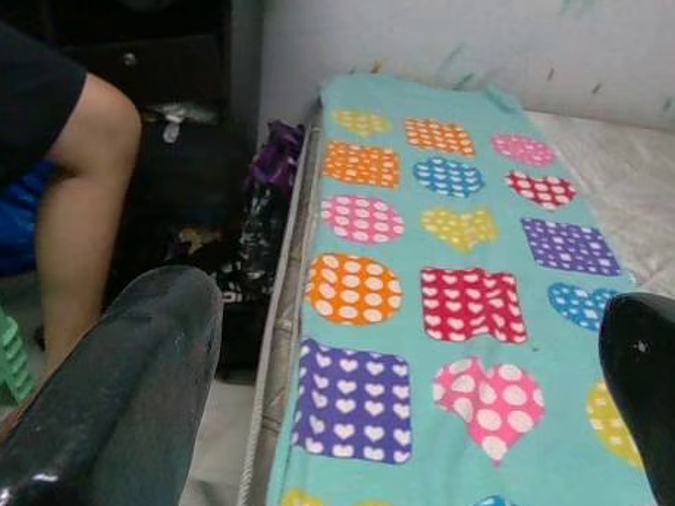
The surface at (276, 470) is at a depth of 49.7 cm.
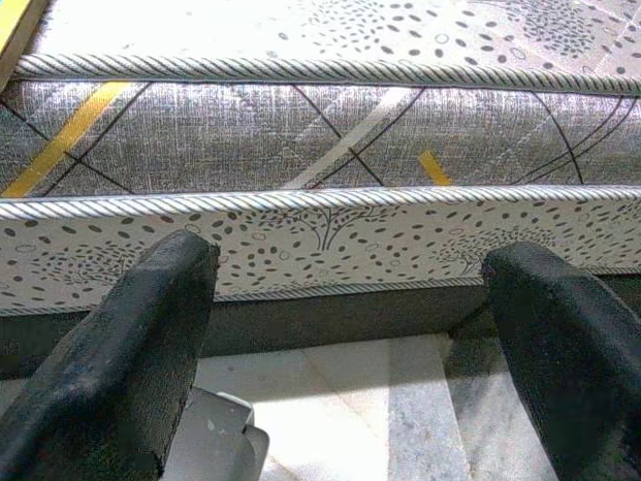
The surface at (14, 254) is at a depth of 24.7 cm.
